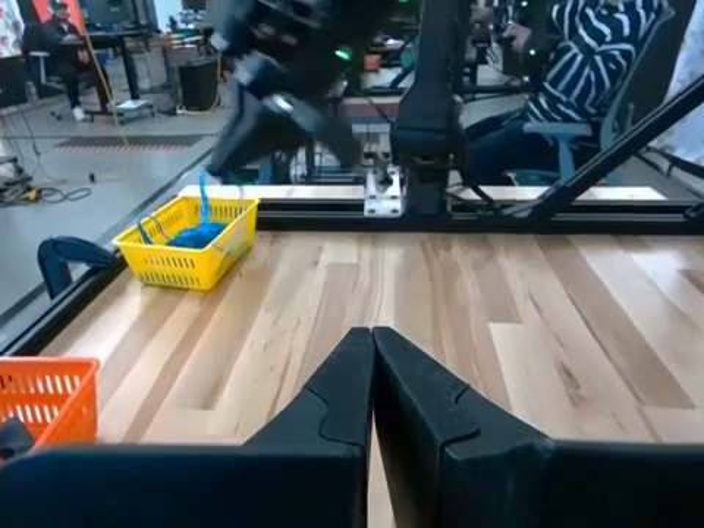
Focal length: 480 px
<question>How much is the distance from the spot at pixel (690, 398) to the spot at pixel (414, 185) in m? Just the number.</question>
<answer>0.367</answer>
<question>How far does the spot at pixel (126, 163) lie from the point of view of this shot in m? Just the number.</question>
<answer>4.049</answer>
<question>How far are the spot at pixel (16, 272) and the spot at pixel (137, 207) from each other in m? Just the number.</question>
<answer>0.923</answer>
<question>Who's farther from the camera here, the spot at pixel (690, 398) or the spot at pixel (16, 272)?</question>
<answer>spot at pixel (16, 272)</answer>
